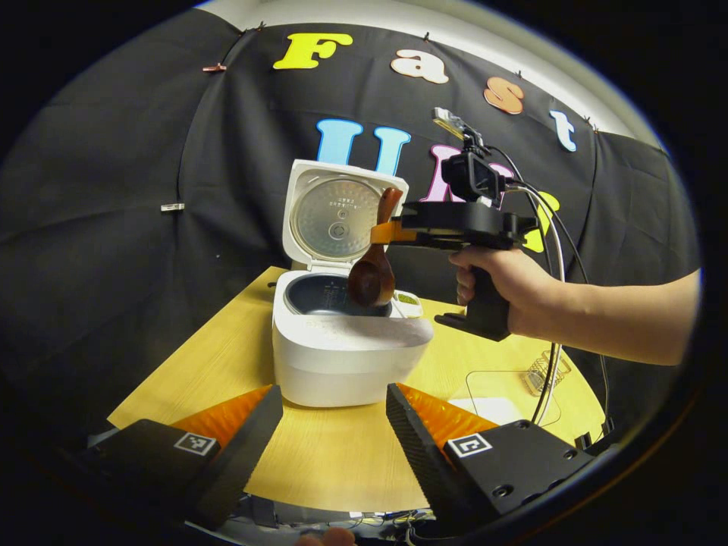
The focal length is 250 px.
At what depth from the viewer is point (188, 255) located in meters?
0.761

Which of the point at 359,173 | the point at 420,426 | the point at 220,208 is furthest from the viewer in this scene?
the point at 220,208

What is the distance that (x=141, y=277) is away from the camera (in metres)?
0.571

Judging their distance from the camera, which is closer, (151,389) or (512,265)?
(512,265)

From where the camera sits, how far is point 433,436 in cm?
8.2

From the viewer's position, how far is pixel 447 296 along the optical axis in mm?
949

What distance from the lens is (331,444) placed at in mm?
258

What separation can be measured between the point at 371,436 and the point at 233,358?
0.295m

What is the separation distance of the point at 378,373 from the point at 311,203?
14.04 inches

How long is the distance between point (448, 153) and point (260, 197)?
705 millimetres

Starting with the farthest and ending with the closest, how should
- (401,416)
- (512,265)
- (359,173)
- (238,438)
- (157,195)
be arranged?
(157,195)
(359,173)
(512,265)
(401,416)
(238,438)

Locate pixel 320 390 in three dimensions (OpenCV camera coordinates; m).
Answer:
(-0.055, 0.185, 0.293)

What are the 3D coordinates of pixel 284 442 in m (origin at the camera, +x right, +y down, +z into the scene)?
(-0.098, 0.265, 0.241)

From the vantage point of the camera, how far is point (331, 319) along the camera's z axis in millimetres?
298

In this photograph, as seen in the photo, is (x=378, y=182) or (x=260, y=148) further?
(x=260, y=148)

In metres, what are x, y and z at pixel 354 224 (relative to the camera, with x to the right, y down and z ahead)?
(-0.018, -0.114, 0.490)

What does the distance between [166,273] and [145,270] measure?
0.349ft

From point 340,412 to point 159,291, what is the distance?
0.827 meters

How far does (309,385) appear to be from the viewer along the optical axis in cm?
28.5

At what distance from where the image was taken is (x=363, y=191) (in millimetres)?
444

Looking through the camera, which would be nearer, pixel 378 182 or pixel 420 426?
pixel 420 426

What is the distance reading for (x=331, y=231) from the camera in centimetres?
48.9

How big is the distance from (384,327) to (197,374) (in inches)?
13.05
